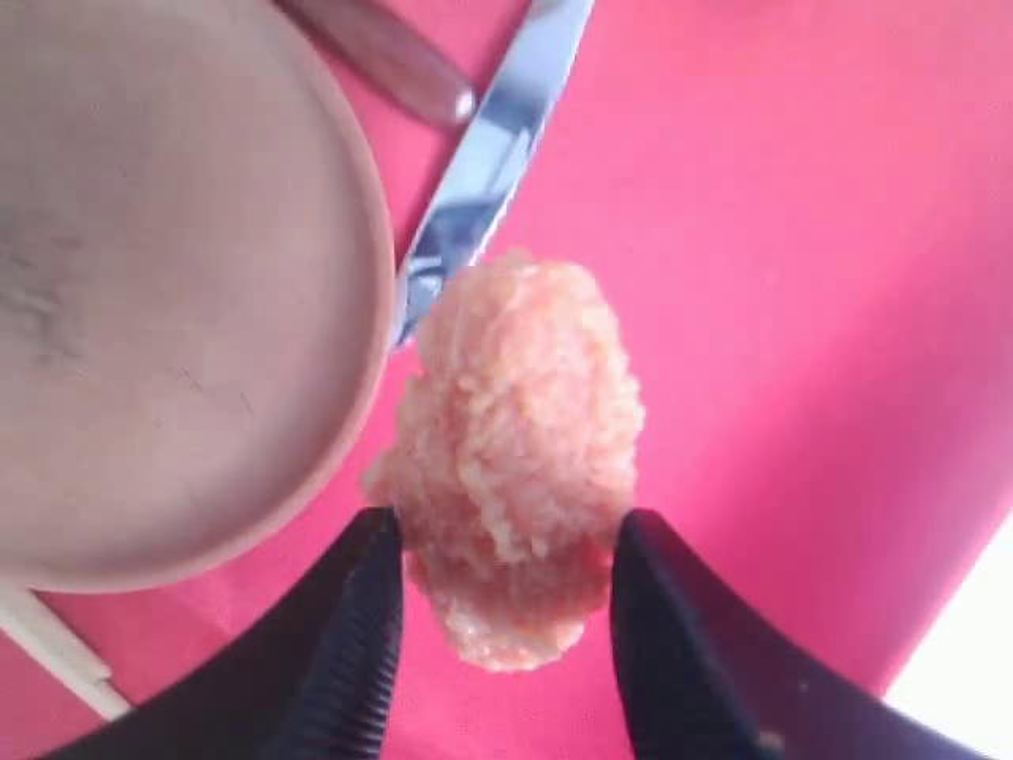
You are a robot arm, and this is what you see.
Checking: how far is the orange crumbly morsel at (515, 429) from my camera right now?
Estimated at 10.3cm.

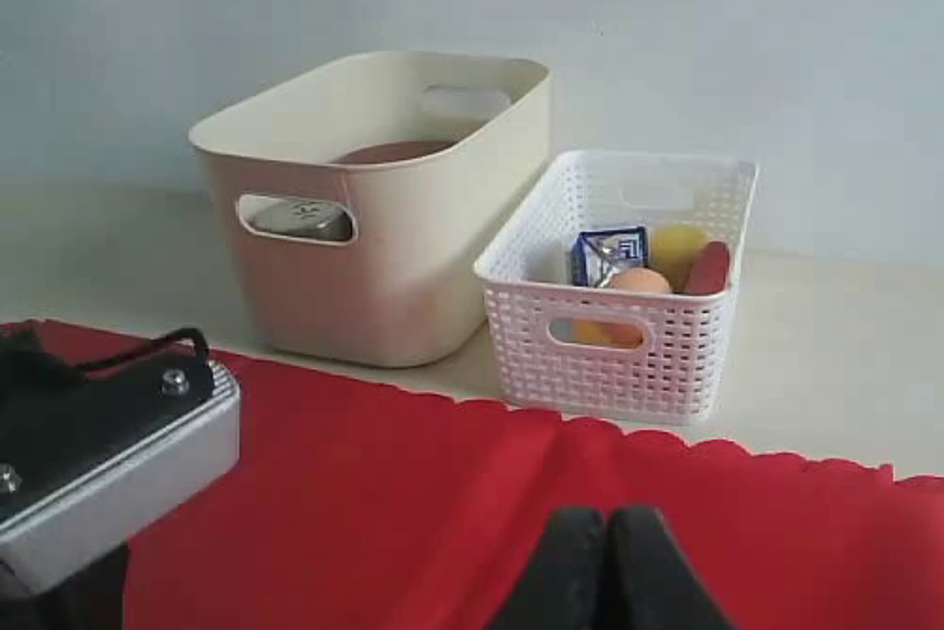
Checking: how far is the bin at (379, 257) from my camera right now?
Estimated at 54.6cm.

